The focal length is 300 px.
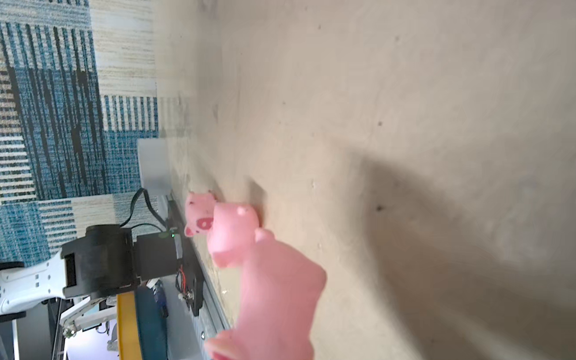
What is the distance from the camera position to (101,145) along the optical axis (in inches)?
24.27

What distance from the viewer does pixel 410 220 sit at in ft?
0.310

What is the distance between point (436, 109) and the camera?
0.085 m

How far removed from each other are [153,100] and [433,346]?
0.674 meters

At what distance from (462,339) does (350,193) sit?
0.054 m

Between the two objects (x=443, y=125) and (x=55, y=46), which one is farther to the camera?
(x=55, y=46)

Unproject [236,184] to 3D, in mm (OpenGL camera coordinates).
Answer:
(-40, -4, -224)

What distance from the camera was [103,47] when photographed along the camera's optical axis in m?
0.556

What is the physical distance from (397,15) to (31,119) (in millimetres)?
694

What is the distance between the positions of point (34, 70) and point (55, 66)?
3.5cm

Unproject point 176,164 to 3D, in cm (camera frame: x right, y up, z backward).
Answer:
(-17.2, 2.1, -44.4)

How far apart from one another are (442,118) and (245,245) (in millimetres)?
131

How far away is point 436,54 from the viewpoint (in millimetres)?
84

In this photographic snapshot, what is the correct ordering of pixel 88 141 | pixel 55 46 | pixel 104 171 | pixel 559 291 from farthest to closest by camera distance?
pixel 104 171
pixel 88 141
pixel 55 46
pixel 559 291

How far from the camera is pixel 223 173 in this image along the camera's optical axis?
24.7cm

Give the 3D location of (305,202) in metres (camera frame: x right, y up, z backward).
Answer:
(0.007, -0.010, -0.144)

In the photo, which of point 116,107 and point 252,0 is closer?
point 252,0

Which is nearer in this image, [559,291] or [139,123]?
[559,291]

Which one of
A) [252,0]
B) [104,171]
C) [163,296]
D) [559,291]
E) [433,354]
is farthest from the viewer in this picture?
[163,296]

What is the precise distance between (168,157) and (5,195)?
0.386 meters

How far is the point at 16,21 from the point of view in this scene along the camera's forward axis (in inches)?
18.90

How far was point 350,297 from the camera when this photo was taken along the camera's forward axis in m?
0.121

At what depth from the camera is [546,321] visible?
6.8 centimetres
